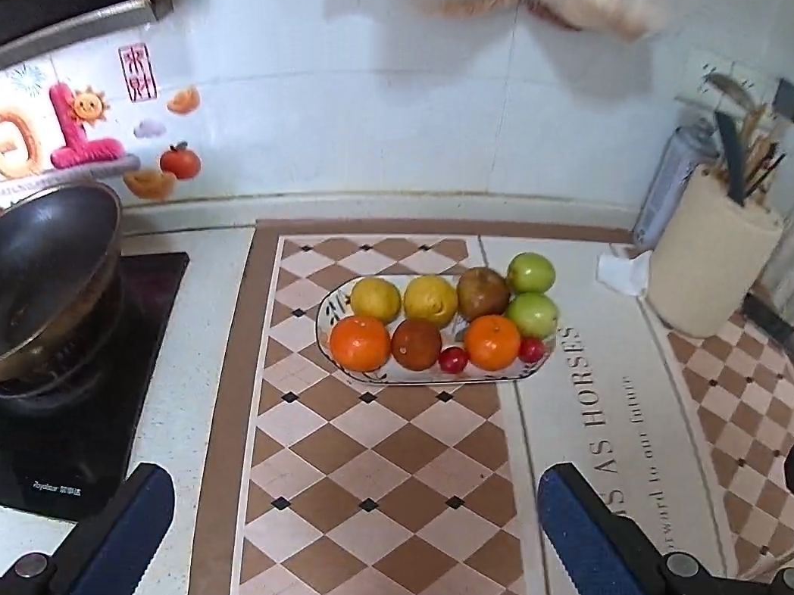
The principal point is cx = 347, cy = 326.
Write the position of the wok relative to the camera as x, y, z, in millimeters, using the axes x forward, y right, z down. (528, -454, -81)
